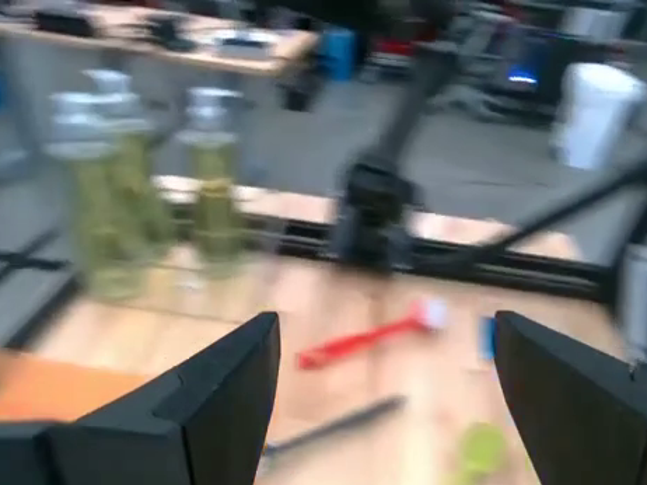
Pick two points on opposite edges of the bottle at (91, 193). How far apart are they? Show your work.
Real size ≈ 25.1 cm
Edge pixels: (67, 93), (117, 298)
Size in the image = √((117 - 67)² + (298 - 93)²) = 211 px
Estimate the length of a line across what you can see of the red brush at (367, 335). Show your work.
Real size ≈ 19.8 cm
Edge pixels: (297, 358), (445, 310)
Size in the image = √((445 - 297)² + (358 - 310)²) = 156 px
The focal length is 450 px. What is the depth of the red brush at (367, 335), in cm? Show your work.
Depth = focal length · real size / size in the image = 450 · 19.8 / 156 = 57.1 cm
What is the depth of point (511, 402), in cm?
9.7
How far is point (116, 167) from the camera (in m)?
0.51
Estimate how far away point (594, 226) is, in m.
2.63
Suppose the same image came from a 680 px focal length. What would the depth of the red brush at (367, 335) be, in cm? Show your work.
Depth = focal length · real size / size in the image = 680 · 19.8 / 156 = 86.3 cm
